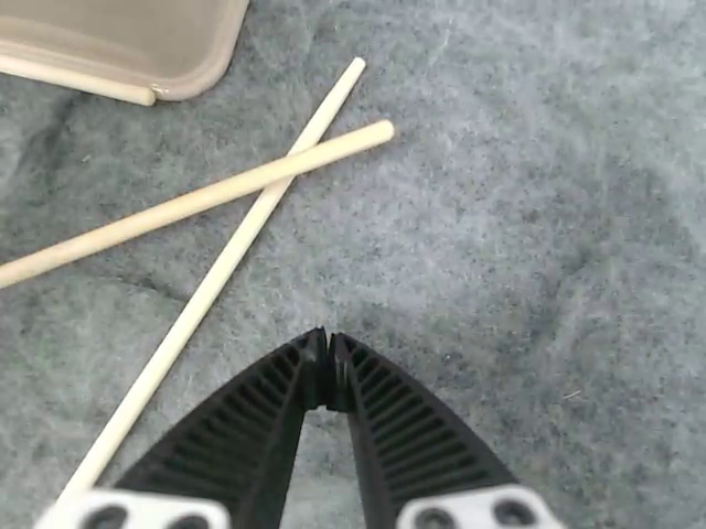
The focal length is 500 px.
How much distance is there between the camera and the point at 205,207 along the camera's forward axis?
148 millimetres

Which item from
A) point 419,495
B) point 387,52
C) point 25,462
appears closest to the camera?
point 419,495

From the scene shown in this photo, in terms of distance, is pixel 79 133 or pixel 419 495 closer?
pixel 419 495

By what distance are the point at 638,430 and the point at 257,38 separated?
16.6cm

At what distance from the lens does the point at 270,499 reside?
8.8cm

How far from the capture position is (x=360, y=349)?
0.121 meters

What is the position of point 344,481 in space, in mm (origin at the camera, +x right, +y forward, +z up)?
(-1, 138, -61)

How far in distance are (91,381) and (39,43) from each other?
11.0cm

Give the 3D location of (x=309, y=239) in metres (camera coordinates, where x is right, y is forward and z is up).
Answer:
(-0.012, 0.152, 0.006)

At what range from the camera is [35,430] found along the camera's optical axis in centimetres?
13.9

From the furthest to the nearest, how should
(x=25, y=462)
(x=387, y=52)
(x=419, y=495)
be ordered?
(x=387, y=52) > (x=25, y=462) > (x=419, y=495)

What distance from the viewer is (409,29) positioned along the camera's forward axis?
0.547 feet

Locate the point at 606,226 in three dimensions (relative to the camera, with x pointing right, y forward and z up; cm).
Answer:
(7.9, 15.4, 1.0)

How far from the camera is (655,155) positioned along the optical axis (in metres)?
0.159

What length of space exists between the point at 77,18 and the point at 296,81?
0.073 m

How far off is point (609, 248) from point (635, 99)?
51 mm

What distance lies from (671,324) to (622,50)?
9.0 centimetres

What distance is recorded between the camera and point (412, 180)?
0.513 ft

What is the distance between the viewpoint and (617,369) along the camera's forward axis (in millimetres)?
145

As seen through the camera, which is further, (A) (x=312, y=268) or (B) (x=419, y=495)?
(A) (x=312, y=268)

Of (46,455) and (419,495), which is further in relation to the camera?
(46,455)

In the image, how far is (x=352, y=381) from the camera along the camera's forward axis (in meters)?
0.110
